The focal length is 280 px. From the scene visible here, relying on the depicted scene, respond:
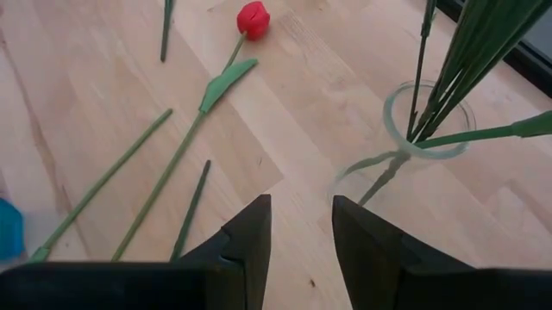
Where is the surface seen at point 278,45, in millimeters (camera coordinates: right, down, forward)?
(2, -137, 341)

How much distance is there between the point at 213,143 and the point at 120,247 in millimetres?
129

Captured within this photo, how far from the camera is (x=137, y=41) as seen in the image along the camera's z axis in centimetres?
34.5

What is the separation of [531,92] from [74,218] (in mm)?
501

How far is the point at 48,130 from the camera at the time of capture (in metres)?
0.298

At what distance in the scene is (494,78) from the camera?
321 millimetres

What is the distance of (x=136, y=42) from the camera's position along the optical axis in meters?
0.344

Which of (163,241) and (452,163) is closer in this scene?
(163,241)

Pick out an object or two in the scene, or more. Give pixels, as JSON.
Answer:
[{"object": "clear vase", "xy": [429, 129]}]

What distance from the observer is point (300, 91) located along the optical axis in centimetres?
31.5

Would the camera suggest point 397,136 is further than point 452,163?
No

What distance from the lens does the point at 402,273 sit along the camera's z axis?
0.191 feet

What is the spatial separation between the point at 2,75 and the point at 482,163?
21.43 inches

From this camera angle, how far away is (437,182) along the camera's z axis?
10.76 inches

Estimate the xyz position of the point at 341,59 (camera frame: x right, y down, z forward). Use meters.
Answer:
(0.077, -0.116, 0.332)

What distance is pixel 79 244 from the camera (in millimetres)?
253

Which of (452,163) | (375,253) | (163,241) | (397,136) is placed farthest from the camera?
(452,163)

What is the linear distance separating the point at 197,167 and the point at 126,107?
11.3 centimetres
